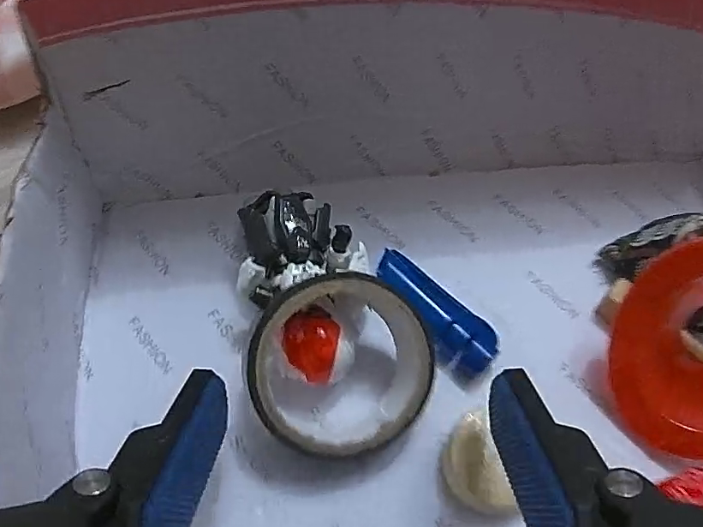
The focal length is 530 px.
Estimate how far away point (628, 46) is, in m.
0.160
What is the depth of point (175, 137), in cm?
16.8
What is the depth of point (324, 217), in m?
0.157
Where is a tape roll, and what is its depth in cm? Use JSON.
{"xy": [398, 407], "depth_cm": 13.4}
